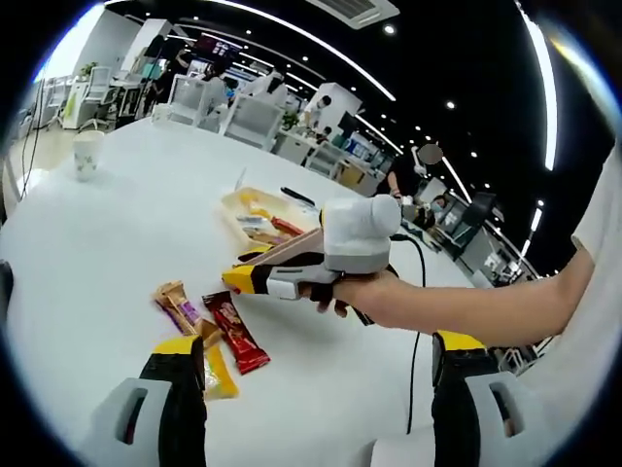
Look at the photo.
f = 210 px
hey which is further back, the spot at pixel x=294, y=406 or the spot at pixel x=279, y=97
spot at pixel x=279, y=97
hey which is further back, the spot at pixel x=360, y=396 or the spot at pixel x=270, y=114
spot at pixel x=270, y=114
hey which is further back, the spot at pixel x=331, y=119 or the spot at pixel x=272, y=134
spot at pixel x=331, y=119
